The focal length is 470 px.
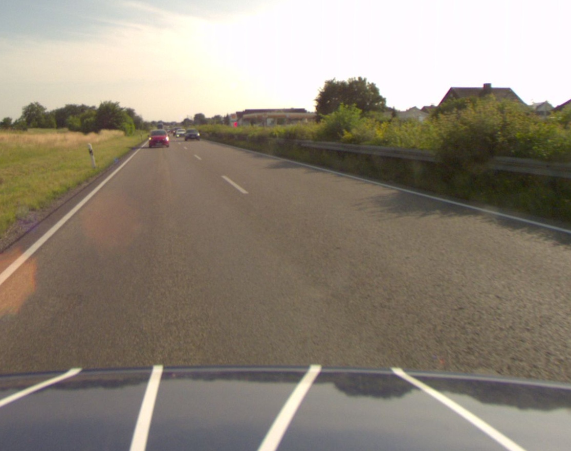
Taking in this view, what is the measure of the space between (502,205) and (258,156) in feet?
52.0

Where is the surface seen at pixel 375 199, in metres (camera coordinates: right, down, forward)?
(1.80, -0.63, 11.12)

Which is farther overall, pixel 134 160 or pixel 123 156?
pixel 123 156

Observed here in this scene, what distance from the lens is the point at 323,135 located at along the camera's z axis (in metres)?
20.4

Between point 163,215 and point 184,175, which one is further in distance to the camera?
point 184,175

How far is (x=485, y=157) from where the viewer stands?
10893 mm

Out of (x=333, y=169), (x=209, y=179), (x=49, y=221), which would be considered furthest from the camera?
(x=333, y=169)

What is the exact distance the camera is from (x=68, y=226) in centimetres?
768

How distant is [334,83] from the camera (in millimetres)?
73238

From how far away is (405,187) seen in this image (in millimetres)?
13010

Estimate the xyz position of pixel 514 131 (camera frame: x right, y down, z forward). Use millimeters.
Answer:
(4619, -2103, 11278)

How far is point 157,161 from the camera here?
22.0 meters

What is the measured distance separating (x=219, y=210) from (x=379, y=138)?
29.8 ft

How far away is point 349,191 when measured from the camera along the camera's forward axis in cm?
1236

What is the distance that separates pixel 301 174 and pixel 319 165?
9.40 ft

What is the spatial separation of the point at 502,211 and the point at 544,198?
76 cm

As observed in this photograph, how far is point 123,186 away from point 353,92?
5672 centimetres

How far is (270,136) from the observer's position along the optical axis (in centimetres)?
2876

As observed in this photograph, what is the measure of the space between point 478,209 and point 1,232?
28.3ft

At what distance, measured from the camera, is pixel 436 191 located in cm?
1146

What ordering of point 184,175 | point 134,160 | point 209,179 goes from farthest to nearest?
point 134,160 > point 184,175 > point 209,179

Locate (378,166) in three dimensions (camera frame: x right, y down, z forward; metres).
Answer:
(2.62, -1.86, 15.33)

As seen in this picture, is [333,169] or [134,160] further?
[134,160]
